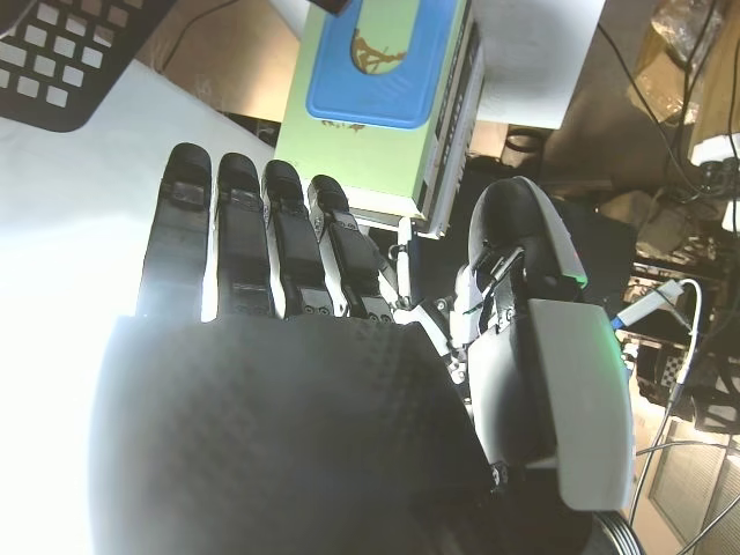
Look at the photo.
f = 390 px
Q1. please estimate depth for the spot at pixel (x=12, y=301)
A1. 35.6 cm

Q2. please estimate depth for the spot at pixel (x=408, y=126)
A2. 40.8 cm

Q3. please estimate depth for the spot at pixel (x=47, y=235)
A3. 37.1 cm

